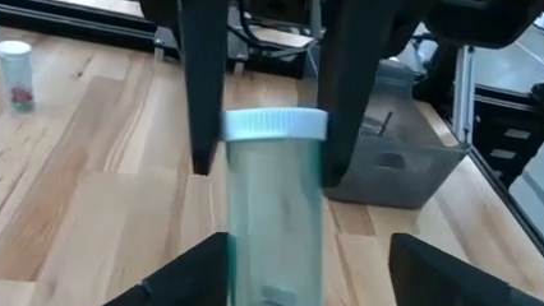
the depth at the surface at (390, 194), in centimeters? 41.0
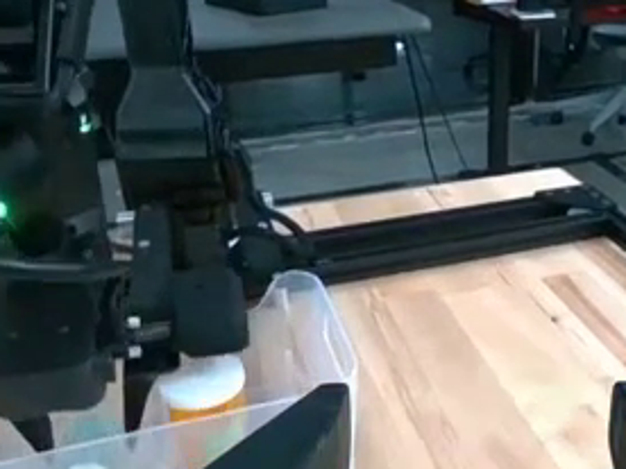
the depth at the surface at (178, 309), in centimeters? 36.2
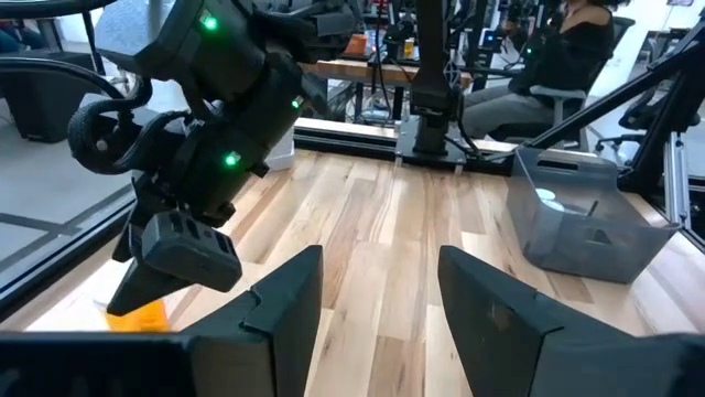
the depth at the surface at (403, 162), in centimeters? 65.8
